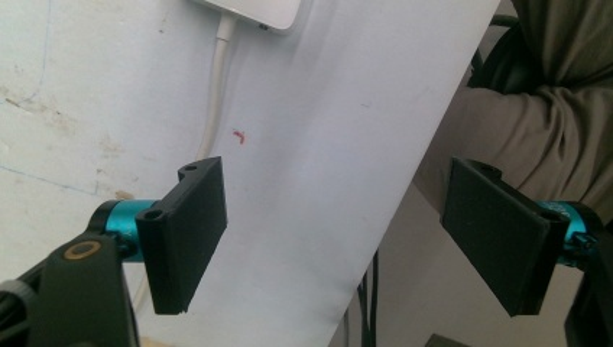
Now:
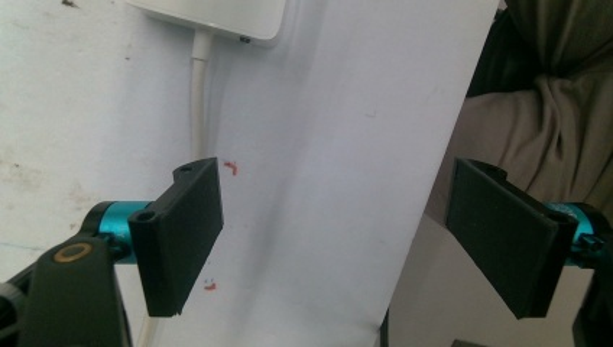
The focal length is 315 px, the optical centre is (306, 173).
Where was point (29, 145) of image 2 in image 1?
[71, 96]
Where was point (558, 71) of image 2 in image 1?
[562, 85]
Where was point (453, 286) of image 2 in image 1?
[440, 284]
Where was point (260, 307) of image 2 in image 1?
[251, 262]
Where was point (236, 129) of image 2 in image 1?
[247, 103]
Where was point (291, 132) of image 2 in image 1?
[295, 112]
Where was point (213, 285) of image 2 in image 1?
hidden
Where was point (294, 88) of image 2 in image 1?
[301, 74]
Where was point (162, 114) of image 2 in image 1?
[185, 83]
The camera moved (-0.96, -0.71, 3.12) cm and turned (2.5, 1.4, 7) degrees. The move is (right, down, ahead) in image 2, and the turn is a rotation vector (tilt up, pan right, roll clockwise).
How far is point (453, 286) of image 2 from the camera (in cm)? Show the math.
In image 1: (440, 284)
Lens distortion: small
Corrected for the turn = (440, 284) rotated by (-2.5, -1.4, -7) degrees = (446, 281)
Shift in x = 446 - 453 = -7 px, too small to triangulate
Depth by eye ≈ 106.0 cm
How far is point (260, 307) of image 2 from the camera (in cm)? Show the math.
In image 1: (251, 262)
Lens distortion: small
Corrected for the turn = (251, 262) rotated by (-2.5, -1.4, -7) degrees = (255, 284)
Shift in y = 284 - 307 = -23 px
Pixels from centre = 284 - 173 = 111 px
Depth = (focal length · move down - pixels from centre · move ahead) / shift = (315 · (-0.71) - 111 · 3.12) / (-23) = (-223.65 - 346.32) / (-23) = -569.97 / (-23) = 24.8 cm
